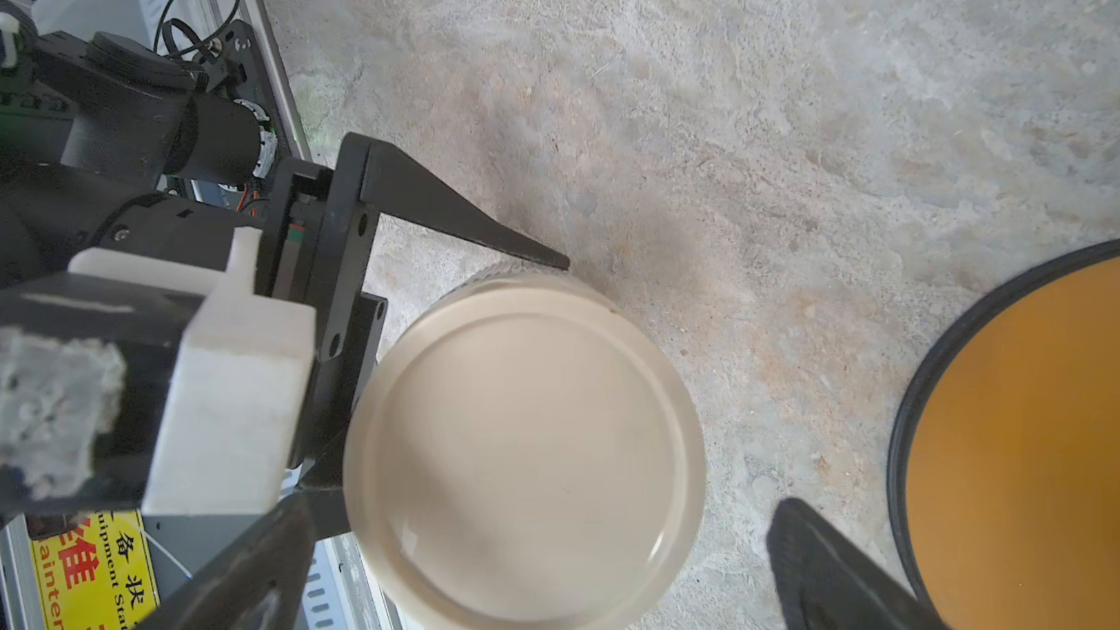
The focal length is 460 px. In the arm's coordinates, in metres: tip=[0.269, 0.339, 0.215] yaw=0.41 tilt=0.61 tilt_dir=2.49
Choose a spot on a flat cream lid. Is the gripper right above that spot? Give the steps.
Flat cream lid: at (522, 453)
Going straight down, the gripper lands at: (566, 484)
Offset right in the image ≈ -0.011 m
Offset up in the image ≈ 0.006 m
Image right, in the arm's axes = (cos(yaw), sin(yaw)) = (cos(0.41), sin(0.41)) = (0.917, 0.399)
Image up, in the arm's axes = (-sin(yaw), cos(yaw)) = (-0.399, 0.917)
Move = offset right * image right + offset up * image up = -0.011 * (0.917, 0.399) + 0.006 * (-0.399, 0.917) = (-0.012, 0.001) m
New position = tip + move = (0.269, 0.339) + (-0.012, 0.001) = (0.257, 0.340) m
Length of the move = sqrt((-0.012)^2 + 0.001^2) = 0.012 m
Lined up (within 0.02 m)? 0.012 < 0.02, so yes
